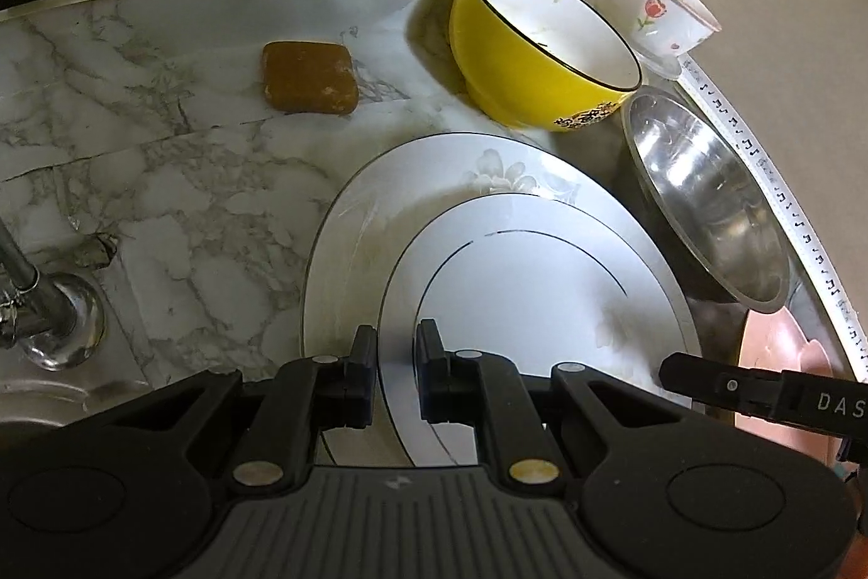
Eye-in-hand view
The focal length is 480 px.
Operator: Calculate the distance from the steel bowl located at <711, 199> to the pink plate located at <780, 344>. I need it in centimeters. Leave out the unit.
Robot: 13.3
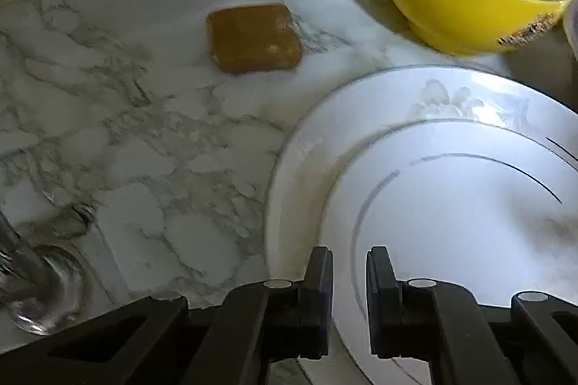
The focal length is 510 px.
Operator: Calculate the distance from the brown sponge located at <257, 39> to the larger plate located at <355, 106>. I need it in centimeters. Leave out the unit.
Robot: 8.2
